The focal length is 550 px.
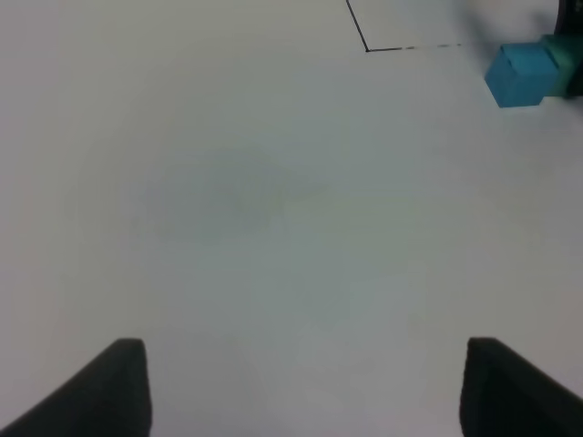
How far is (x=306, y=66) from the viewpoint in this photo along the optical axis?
0.498 m

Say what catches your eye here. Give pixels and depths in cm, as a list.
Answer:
- blue block (521, 75): 43.9 cm

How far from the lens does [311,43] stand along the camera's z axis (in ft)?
1.698

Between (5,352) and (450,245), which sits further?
(450,245)

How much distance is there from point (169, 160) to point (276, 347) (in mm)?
171

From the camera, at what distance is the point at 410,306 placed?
35.8 centimetres

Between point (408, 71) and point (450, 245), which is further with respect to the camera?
point (408, 71)

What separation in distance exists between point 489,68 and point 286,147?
7.92 inches

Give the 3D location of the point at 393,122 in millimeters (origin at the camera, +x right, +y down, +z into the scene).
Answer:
(82, -84, 463)

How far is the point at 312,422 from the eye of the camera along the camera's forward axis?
1.011 feet

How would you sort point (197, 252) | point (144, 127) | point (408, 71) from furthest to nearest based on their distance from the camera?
1. point (408, 71)
2. point (144, 127)
3. point (197, 252)

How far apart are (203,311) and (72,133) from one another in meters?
0.188

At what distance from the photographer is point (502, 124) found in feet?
1.542

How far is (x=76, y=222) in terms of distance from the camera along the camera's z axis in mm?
378

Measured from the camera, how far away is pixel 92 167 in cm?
40.9

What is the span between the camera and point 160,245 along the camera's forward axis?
372 mm

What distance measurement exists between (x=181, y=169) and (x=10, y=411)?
194mm

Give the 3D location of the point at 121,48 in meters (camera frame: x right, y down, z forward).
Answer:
(-0.154, -0.153, 0.490)
